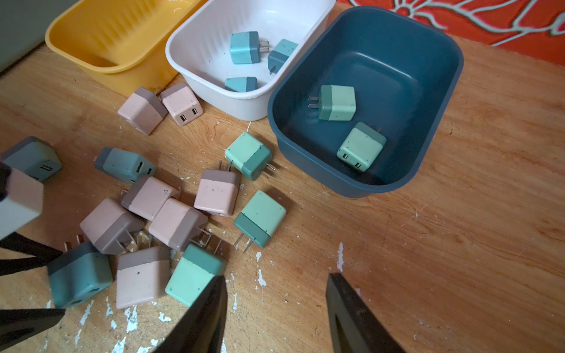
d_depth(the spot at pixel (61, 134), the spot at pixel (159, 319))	86 millimetres.
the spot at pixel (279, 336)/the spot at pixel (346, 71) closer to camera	The spot at pixel (279, 336).
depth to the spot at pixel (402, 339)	192 millimetres.
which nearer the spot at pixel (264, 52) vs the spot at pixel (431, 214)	The spot at pixel (431, 214).
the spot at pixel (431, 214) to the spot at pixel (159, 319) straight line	319 millimetres.
